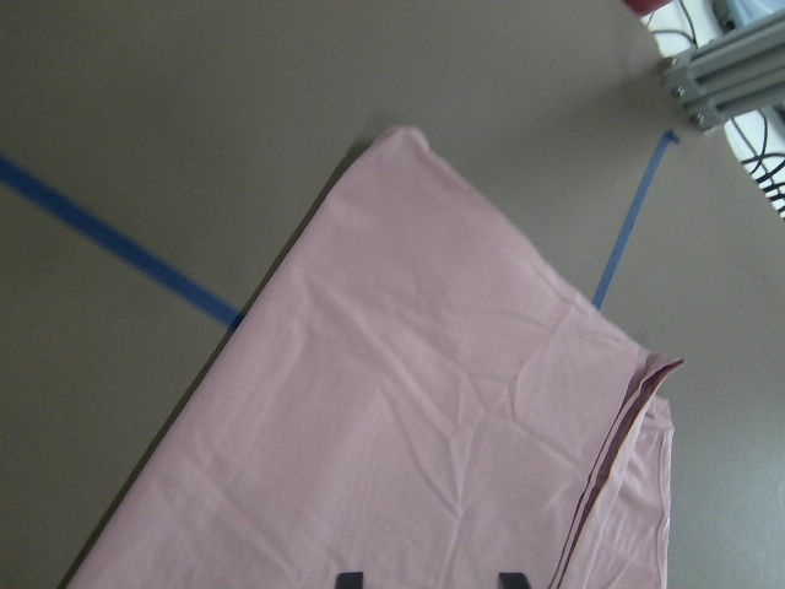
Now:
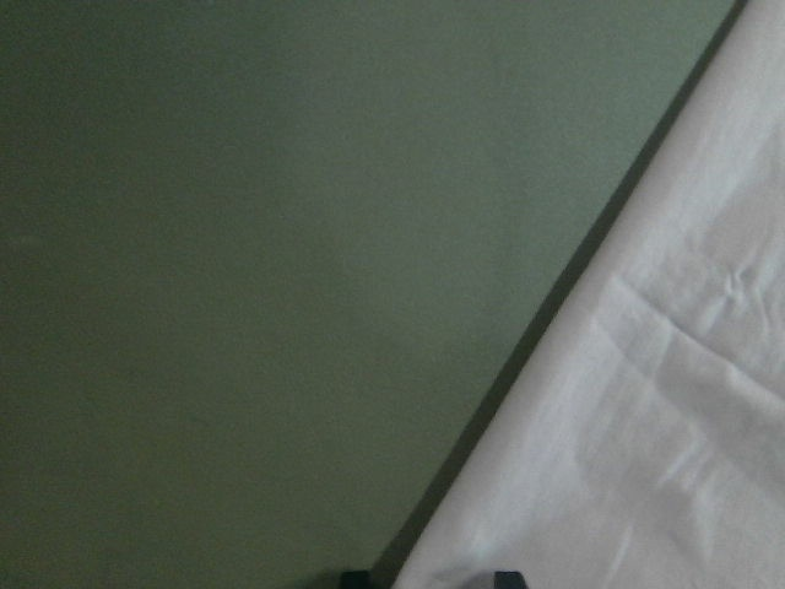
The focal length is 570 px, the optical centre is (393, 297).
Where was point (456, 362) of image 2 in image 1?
out of view
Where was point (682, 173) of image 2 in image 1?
[141, 517]
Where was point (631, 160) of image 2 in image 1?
[99, 514]
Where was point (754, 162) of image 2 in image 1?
[201, 499]
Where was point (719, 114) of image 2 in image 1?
[173, 469]
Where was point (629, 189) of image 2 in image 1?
[97, 536]
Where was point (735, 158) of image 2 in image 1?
[185, 499]
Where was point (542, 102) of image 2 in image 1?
[21, 483]
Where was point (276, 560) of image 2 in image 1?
out of view
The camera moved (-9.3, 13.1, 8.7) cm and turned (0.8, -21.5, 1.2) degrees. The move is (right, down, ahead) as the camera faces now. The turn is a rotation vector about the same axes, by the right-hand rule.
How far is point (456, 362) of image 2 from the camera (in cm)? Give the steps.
In image 1: out of view, so can't triangulate
Depth: about 15.8 cm
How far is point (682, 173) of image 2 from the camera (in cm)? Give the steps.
In image 1: (141, 517)
Lens distortion: small
Corrected for the turn = (141, 517) rotated by (-0.8, 21.5, -1.2) degrees = (373, 510)
Parallax in y = 510 - 173 = 337 px
Pixels from centre = 510 - 297 = 213 px
Depth = (focal length * move down - pixels from centre * move ahead) / parallax = (570 * 13.1 - 213 * 8.7) / 337 = (7467 - 1853.1) / 337 = 5613.9 / 337 = 16.7 cm
